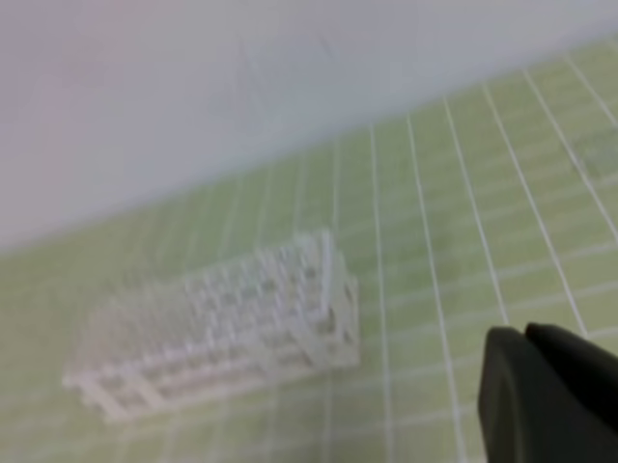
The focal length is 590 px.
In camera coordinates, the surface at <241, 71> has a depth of 0.750 m.
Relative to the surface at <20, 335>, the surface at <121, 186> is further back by 0.146 m.
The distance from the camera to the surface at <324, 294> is 0.446 m.
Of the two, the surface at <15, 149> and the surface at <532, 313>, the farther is the surface at <15, 149>.
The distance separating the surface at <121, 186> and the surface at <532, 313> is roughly 0.633 m.
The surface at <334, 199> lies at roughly 0.661 m from the camera.
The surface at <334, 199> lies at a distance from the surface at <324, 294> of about 0.234 m.
